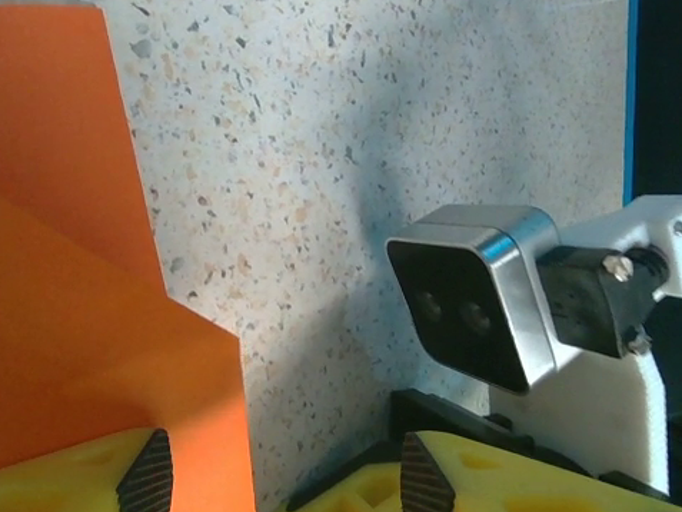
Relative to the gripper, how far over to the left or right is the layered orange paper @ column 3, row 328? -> Estimate: 4.0 cm left.
